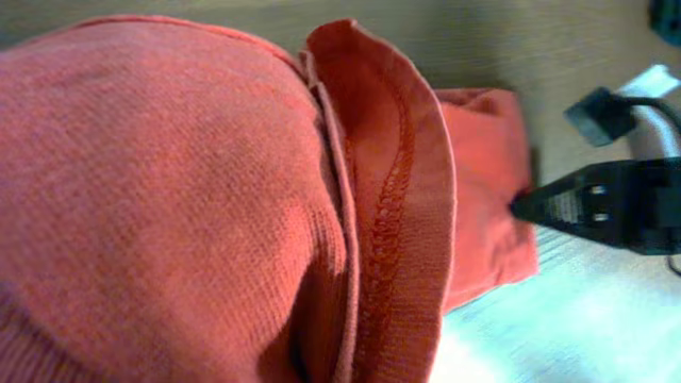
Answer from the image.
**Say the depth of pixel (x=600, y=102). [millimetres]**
About 271 millimeters from the camera.

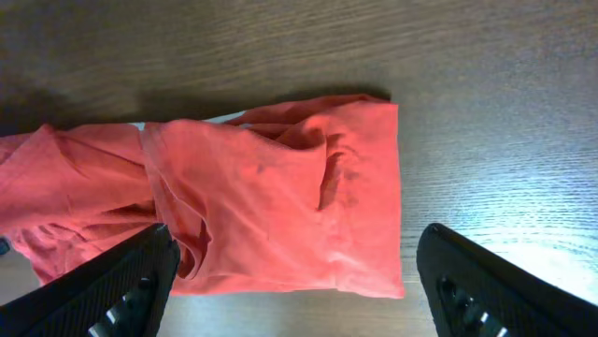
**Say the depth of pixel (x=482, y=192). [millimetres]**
About 240 millimeters from the camera.

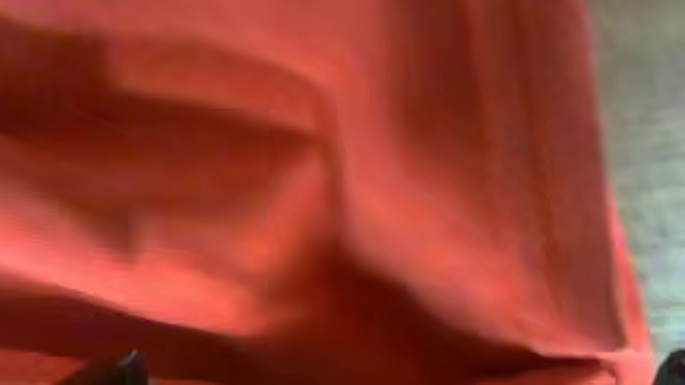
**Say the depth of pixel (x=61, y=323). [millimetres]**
About 147 millimeters from the camera.

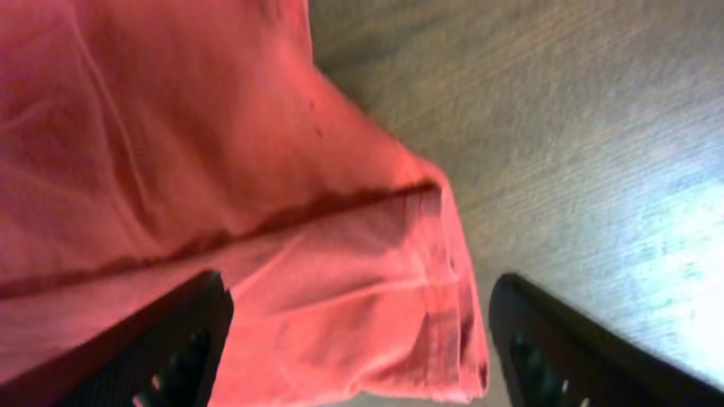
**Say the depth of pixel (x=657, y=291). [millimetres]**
About 144 millimeters from the camera.

